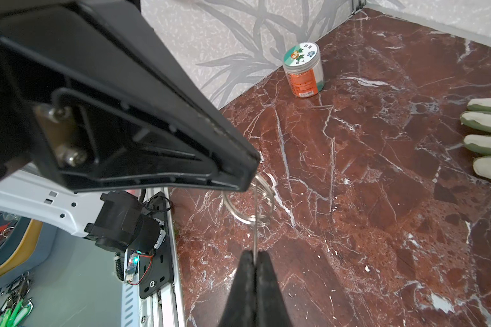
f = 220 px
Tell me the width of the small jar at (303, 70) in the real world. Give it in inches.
3.2 in.
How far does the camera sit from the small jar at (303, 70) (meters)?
0.463 m.
